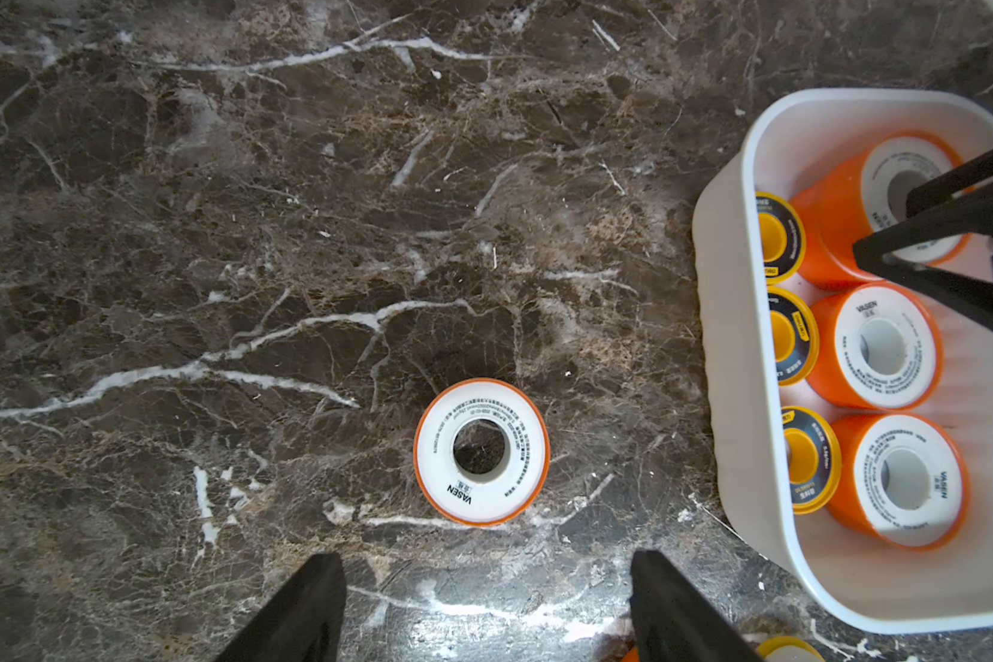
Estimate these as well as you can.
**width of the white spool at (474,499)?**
2.8 inches

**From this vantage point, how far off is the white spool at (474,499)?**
8.3 inches

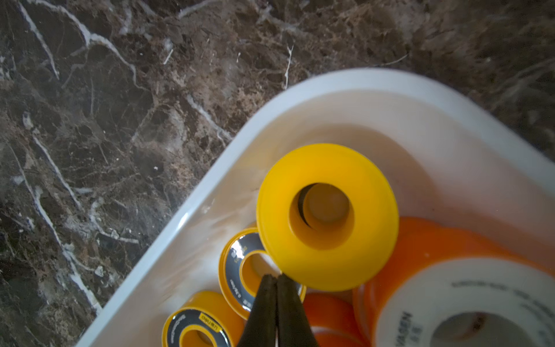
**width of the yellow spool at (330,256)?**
2.2 inches

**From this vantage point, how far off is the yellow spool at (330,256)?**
3.2 inches

